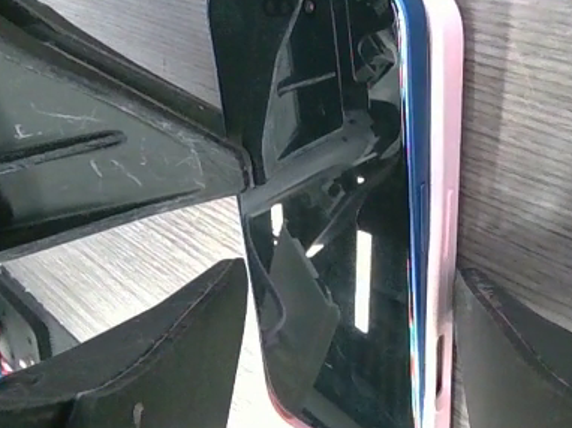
Prompt: Does the TCP fall short of the phone seen at (322, 62) after 70 mm along its heading? Yes or no?
Response: No

Prompt: sideways move needed to align with the phone seen at (322, 62)? Reply in plain English.
Response: 5 mm to the left.

